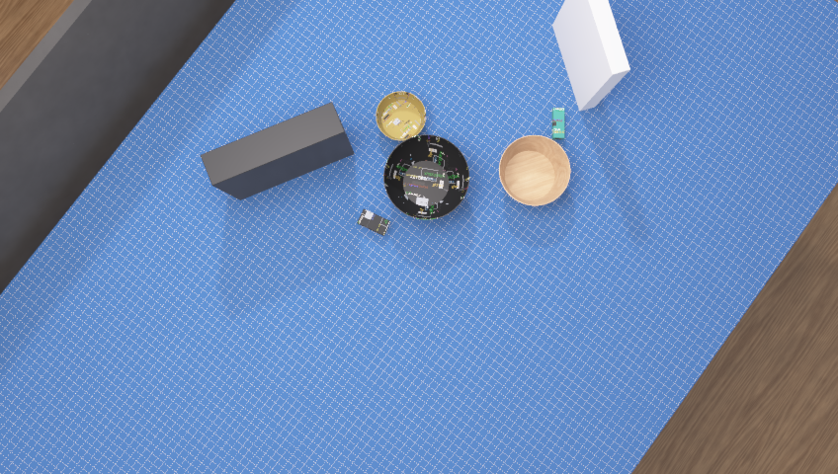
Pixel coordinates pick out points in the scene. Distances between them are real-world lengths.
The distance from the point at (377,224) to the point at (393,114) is 0.199 metres.
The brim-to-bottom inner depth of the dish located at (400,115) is 0.027 metres.
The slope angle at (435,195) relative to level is 0°.
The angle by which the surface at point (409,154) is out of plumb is 29°.
